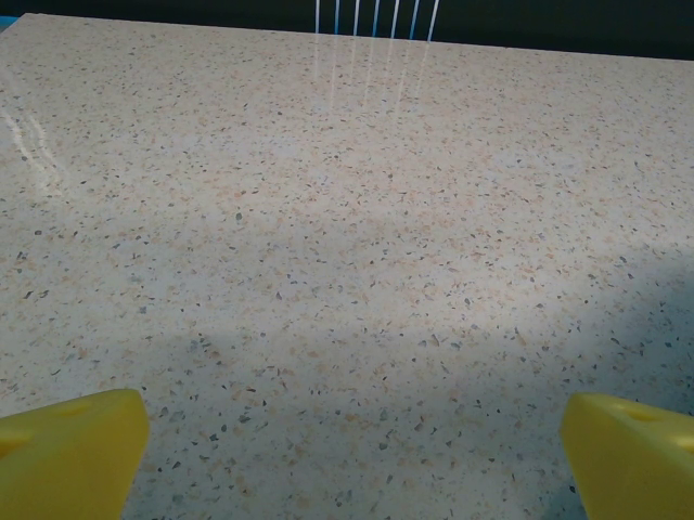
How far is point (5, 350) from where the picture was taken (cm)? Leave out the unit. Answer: 17.0
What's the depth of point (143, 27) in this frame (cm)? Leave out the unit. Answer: 37.3
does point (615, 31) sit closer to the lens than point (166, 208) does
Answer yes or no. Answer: no
